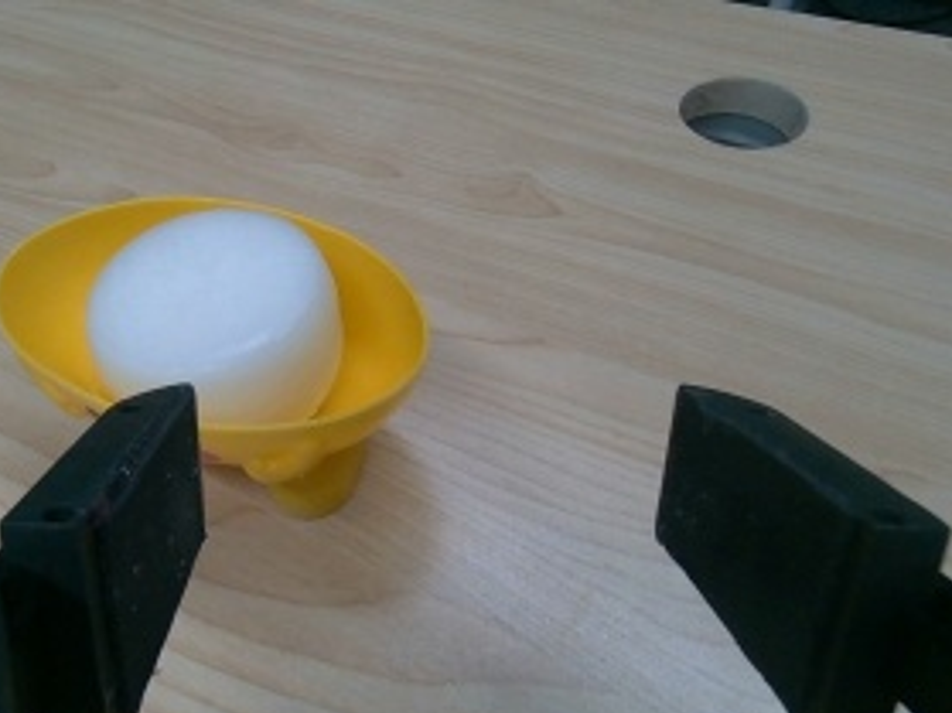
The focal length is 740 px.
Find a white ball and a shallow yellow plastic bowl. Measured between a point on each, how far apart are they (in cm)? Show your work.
White ball: pixel (213, 315), depth ≈ 18.0 cm
Shallow yellow plastic bowl: pixel (298, 455), depth ≈ 18.0 cm
Offset in the image plane ≈ 4.0 cm
Depth offset = 18.0 - 18.0 = 0.0 cm
Straight-line distance = √(offset in the image plane² + depth offset²) = √(4.0² + 0.0²) = 4.0 cm
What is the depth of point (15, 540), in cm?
6.7
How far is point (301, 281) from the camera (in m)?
0.186
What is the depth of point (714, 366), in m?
0.236
